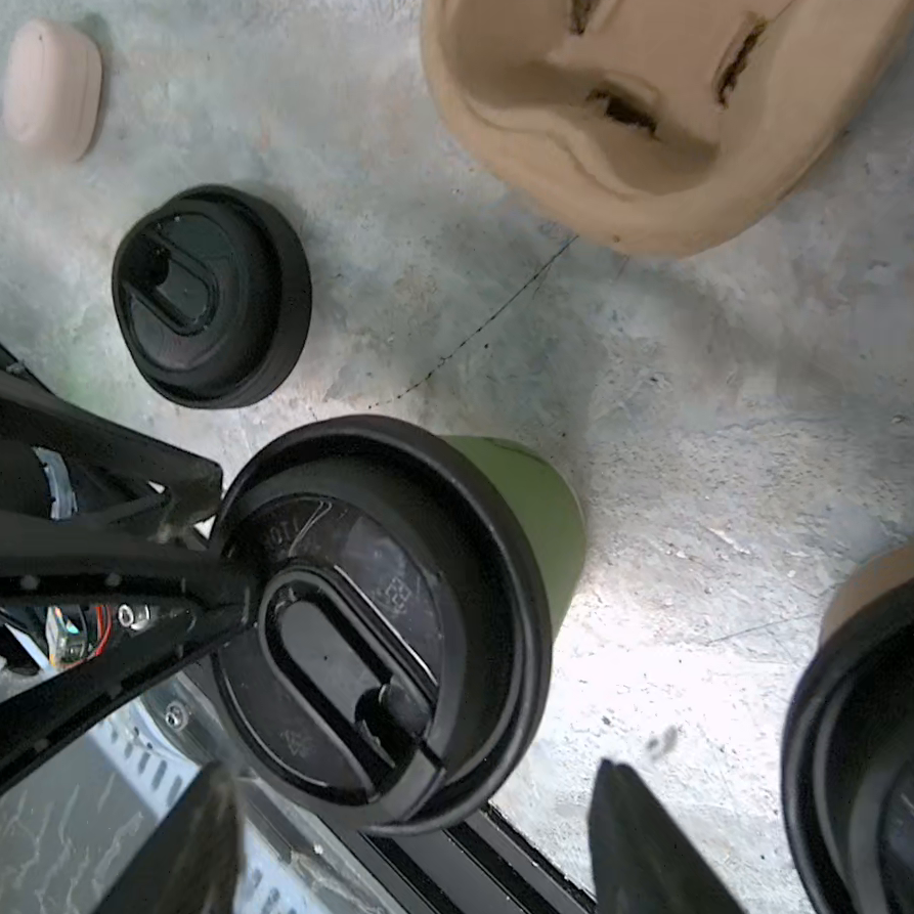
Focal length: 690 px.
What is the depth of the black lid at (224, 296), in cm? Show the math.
Real size ≈ 8.7 cm
Edges: (113, 296), (310, 296)
Size in pixels = 310 - 113 = 197 px
Depth = focal length × real size / size in pixels = 690 × 8.7 / 197 = 30.5 cm
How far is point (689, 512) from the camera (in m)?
0.227
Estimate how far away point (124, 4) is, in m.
0.331
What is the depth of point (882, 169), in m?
0.200
